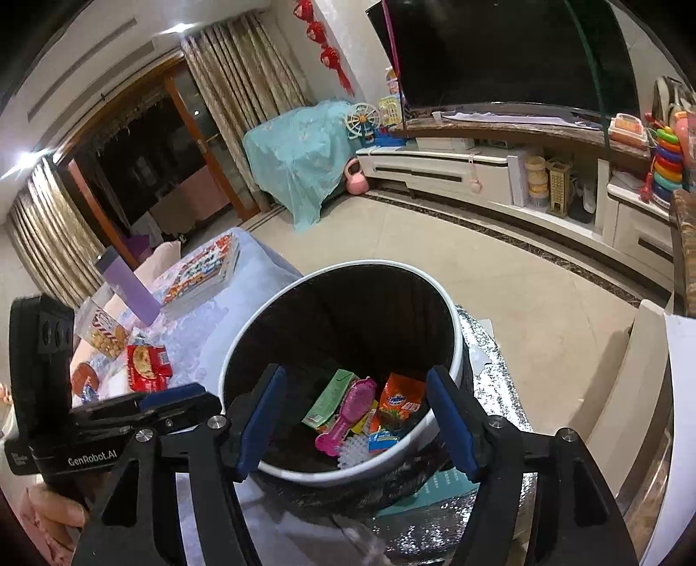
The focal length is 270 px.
- depth at the trash bin at (355, 319): 11.4 inches
- depth of the surface at (458, 269): 37.8 inches
- camera-nearest of the surface at (299, 193) and the surface at (235, 410): the surface at (235, 410)
- distance from camera to the surface at (240, 305): 13.7 inches
- the surface at (352, 468) depth value: 4.8 inches
- closer one (the surface at (156, 386), the surface at (473, 215)): the surface at (156, 386)
- 3D distance between the trash bin at (355, 319) and the surface at (473, 215): 44.1 inches
